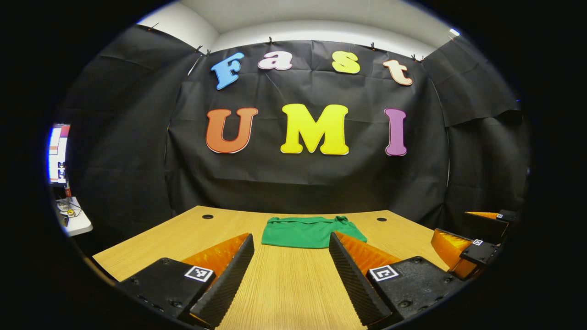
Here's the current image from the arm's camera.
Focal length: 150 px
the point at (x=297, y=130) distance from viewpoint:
28.8 inches.
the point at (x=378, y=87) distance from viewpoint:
28.3 inches.
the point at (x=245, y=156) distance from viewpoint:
29.6 inches.
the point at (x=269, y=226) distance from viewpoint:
21.6 inches.
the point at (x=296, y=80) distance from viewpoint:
28.9 inches.
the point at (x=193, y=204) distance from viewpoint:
29.2 inches.
